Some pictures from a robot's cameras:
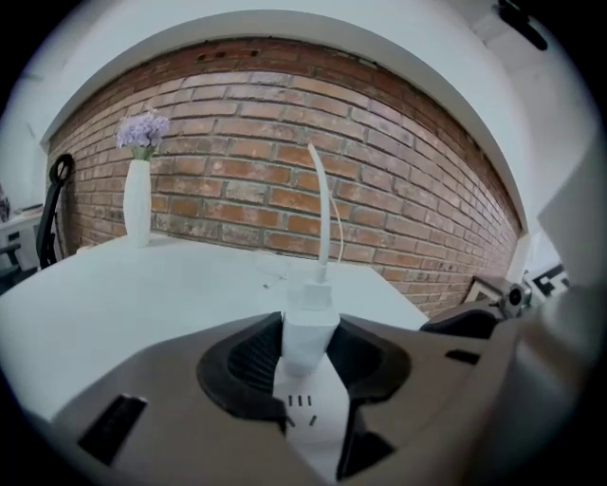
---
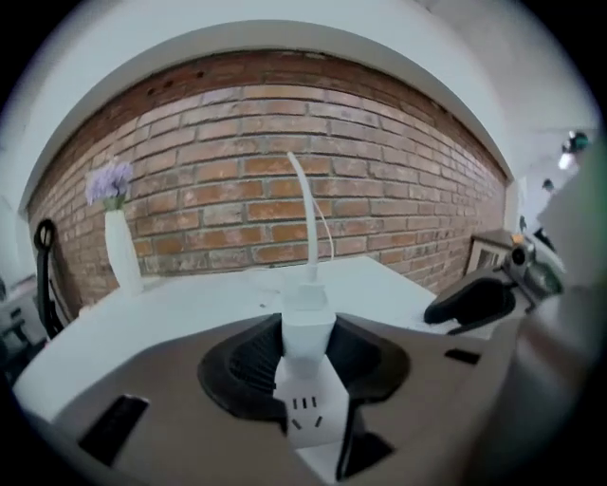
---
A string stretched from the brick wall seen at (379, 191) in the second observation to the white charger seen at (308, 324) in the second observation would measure 0.474 metres.
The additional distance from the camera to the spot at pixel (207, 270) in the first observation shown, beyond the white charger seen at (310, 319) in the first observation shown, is 0.182 metres.
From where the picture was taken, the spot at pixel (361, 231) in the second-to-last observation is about 0.425 metres away.
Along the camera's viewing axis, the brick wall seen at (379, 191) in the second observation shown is 0.419 metres out.
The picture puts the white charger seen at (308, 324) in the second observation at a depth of 0.075 metres.
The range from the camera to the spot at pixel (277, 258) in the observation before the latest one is 0.382 metres.
